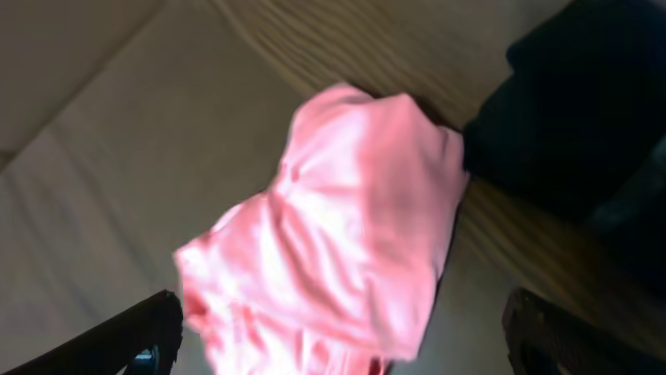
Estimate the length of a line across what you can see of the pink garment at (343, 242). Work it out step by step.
True size ~ 14.4 cm
Edge pixels: (228, 211), (443, 269)
Size in the image = sqrt((443 - 228)**2 + (269 - 211)**2) = 223 px
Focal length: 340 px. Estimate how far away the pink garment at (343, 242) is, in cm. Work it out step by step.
Depth = focal length * true size / size in the image = 340 * 14.4 / 223 = 22.0 cm
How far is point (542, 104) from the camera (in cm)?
20.9
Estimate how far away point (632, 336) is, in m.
0.190
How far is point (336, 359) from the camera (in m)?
0.198
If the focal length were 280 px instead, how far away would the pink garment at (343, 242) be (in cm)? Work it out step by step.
Depth = focal length * true size / size in the image = 280 * 14.4 / 223 = 18.1 cm
